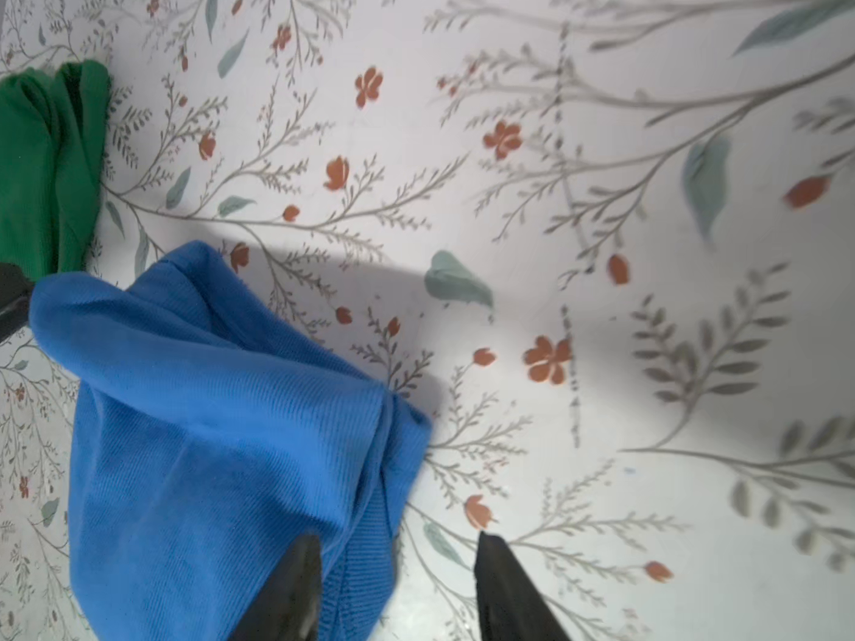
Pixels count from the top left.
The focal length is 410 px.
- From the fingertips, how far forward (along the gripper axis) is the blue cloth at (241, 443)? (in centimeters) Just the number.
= 6.5
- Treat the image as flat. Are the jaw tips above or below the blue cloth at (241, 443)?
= below
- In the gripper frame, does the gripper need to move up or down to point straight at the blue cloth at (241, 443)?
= down
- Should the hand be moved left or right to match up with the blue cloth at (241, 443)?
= left
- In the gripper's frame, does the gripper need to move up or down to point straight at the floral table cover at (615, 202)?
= up
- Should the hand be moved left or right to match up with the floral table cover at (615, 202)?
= right
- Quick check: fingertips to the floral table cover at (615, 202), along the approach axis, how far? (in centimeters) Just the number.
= 7.9
